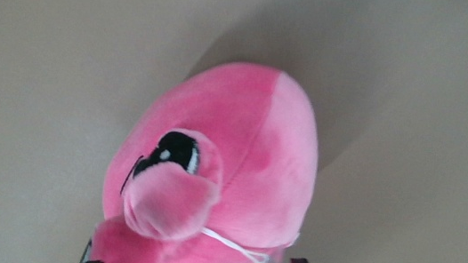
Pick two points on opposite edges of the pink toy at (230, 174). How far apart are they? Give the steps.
True size ~ 15.3 cm
Opposite edges: (97, 229), (317, 140)
Size in pixels = sqrt((317 - 97)**2 + (229 - 140)**2) = 237 px
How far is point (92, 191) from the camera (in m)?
0.380
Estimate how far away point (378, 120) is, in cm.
30.6
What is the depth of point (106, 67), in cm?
31.6
